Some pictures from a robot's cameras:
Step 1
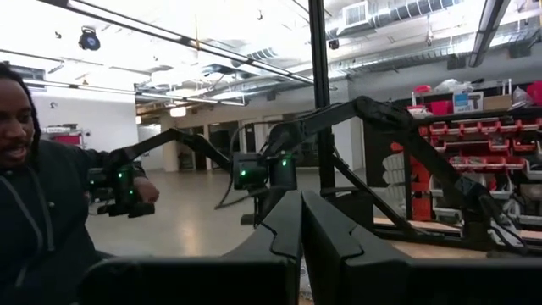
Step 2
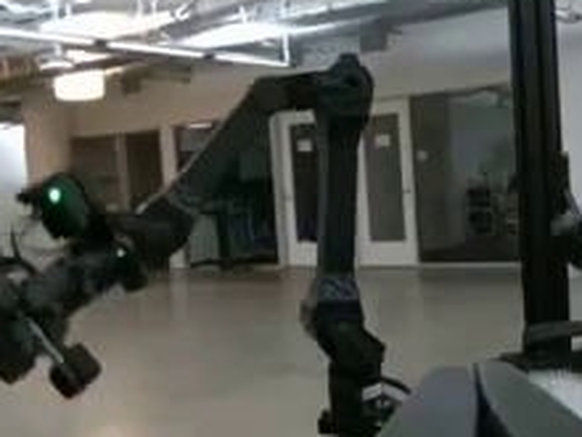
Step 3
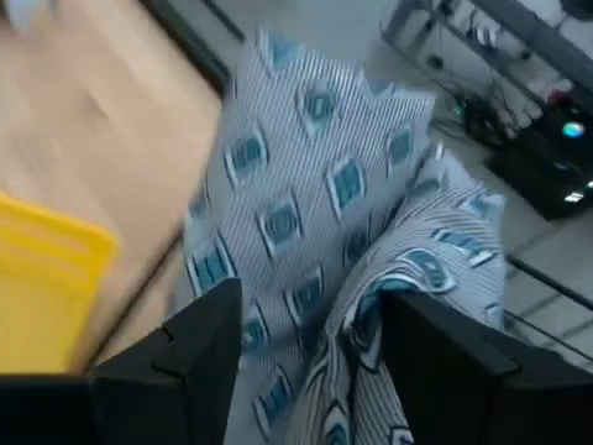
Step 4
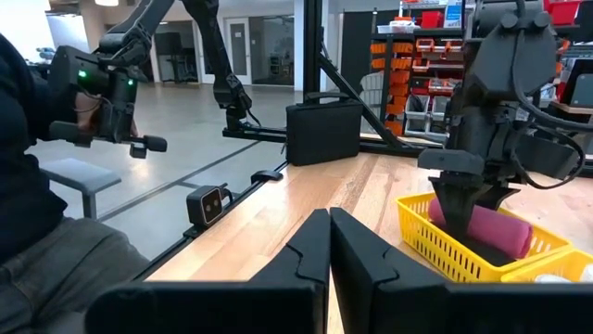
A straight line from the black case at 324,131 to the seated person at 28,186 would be 0.53 m long.
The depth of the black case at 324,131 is 0.69 m.
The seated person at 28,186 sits 0.40 m from the camera.
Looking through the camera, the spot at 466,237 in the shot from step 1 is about 0.64 m away.
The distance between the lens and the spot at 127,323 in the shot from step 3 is 0.27 m.
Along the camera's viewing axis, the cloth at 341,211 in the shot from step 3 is 0.14 m out.
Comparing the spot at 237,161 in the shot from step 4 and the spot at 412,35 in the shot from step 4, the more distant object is the spot at 237,161 in the shot from step 4.
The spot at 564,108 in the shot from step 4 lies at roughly 1.83 m from the camera.
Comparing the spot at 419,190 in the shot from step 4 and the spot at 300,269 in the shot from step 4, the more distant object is the spot at 419,190 in the shot from step 4.
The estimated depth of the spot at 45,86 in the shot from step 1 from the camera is 4.09 m.
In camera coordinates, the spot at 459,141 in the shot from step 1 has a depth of 2.04 m.
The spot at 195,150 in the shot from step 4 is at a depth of 3.09 m.
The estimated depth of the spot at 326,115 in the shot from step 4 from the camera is 0.68 m.
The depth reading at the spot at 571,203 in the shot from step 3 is 1.97 m.
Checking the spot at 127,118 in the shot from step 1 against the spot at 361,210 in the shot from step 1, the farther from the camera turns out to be the spot at 127,118 in the shot from step 1.
